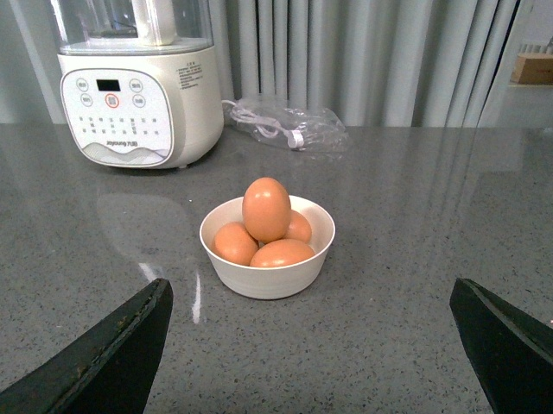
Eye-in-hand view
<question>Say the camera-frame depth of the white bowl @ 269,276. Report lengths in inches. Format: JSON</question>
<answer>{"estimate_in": 10.3}</answer>
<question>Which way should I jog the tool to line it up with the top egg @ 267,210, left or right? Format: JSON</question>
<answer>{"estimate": "left"}</answer>
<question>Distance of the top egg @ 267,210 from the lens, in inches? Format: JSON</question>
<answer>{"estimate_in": 11.2}</answer>
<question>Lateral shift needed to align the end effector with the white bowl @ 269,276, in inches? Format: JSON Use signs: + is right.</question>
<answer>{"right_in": -0.6}</answer>
